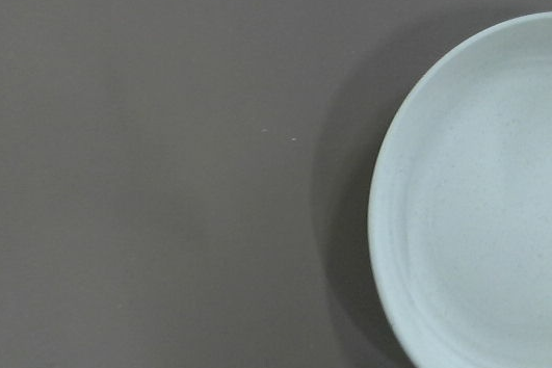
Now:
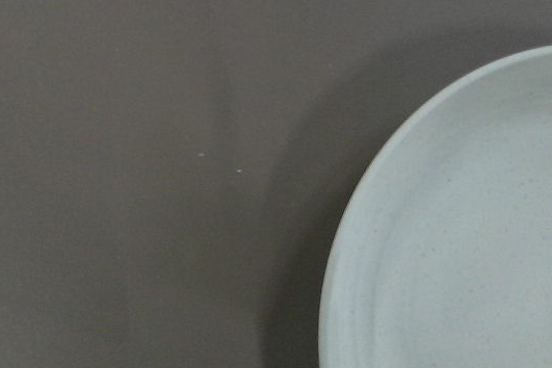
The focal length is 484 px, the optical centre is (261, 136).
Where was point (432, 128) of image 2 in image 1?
[435, 89]
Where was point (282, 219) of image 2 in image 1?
[330, 171]
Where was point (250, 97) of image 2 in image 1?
[295, 82]
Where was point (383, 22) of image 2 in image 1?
[388, 14]
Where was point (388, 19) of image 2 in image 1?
[392, 11]
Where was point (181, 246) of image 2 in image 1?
[258, 199]
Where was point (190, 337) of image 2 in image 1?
[273, 265]
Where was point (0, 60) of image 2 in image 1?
[109, 77]
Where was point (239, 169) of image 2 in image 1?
[294, 138]
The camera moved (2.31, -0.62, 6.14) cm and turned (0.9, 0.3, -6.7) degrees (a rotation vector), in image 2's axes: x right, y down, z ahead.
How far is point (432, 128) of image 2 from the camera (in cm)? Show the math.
Same point in image 1: (435, 89)
Lens distortion: small
Without the rotation = (435, 89) rotated by (-0.9, -0.3, 6.7) degrees = (436, 117)
Disparity in y = 117 - 128 = -11 px
Pixels from centre = 117 - 136 = -19 px
Depth = (focal length × move down - pixels from centre × move ahead) / disparity = (484 × (-0.62) - (-19) × 6.14) / (-11) = (-300.08 - (-116.66)) / (-11) = -183.42 / (-11) = 16.7 cm
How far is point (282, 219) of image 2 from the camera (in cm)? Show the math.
Same point in image 1: (330, 171)
Lens distortion: small
Without the rotation = (330, 171) rotated by (-0.9, -0.3, 6.7) degrees = (323, 186)
Disparity in x = 323 - 282 = 41 px
Pixels from centre = 323 - 261 = 62 px
Depth = (focal length × move right - pixels from centre × move ahead) / disparity = (484 × 2.31 - 62 × 6.14) / 41 = (1118.04 - 380.68) / 41 = 737.36 / 41 = 18.0 cm
